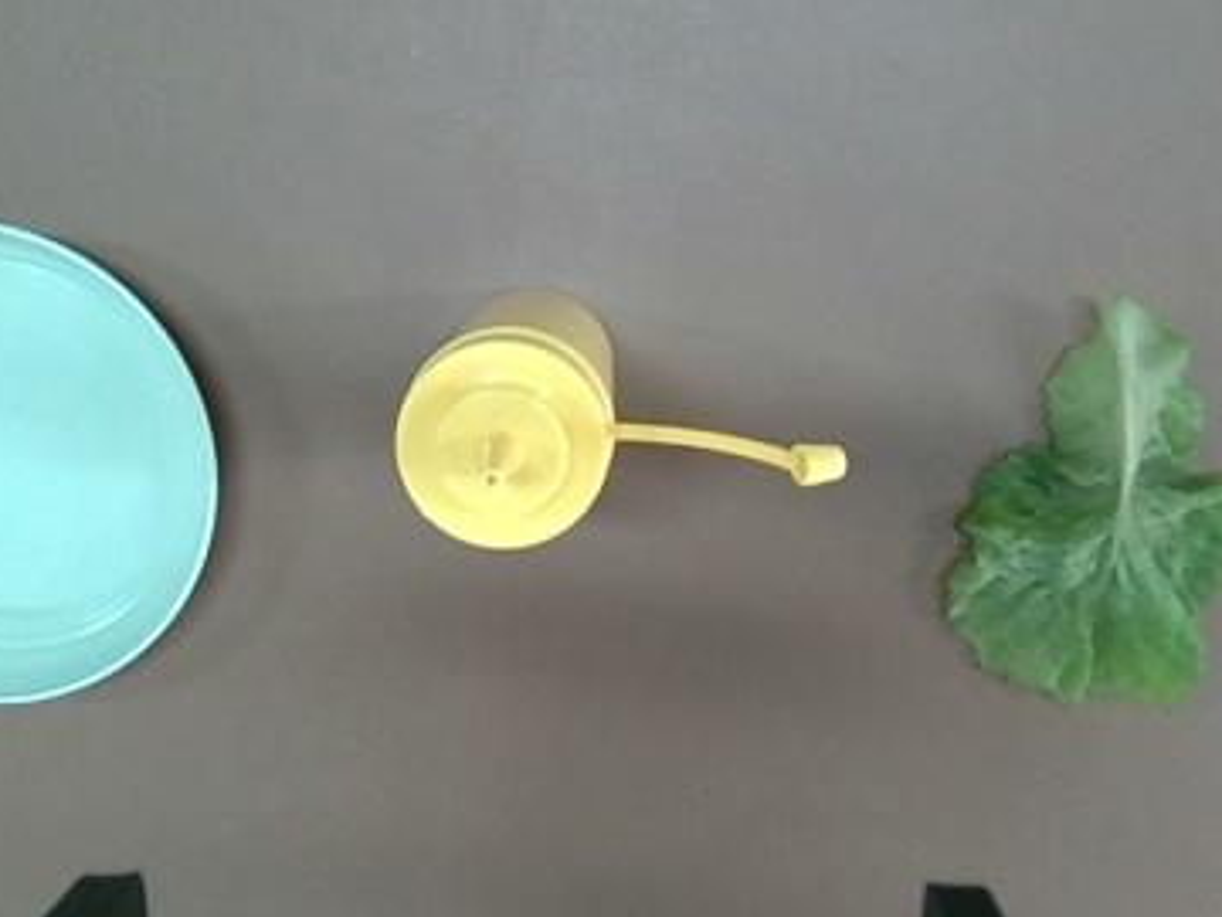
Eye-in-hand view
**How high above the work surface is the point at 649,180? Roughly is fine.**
~0 inches

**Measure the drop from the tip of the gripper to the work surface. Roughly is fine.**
~15 inches

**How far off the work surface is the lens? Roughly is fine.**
~21 inches

